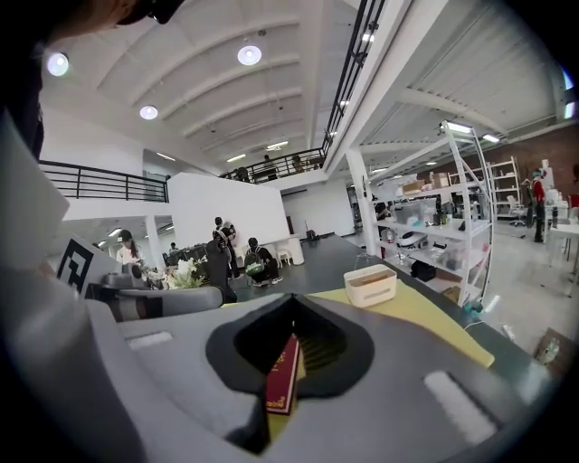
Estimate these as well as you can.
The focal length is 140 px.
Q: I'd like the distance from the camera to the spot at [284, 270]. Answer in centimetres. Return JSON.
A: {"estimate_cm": 311.9}
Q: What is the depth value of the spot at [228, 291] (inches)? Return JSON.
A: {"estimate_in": 55.1}
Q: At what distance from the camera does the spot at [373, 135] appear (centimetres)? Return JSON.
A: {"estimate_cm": 245.9}
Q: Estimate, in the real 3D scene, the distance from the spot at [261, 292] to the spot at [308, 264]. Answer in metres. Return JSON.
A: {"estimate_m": 1.333}
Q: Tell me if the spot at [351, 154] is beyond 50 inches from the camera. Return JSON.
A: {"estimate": true}
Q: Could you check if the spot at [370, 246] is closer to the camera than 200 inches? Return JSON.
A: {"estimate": true}
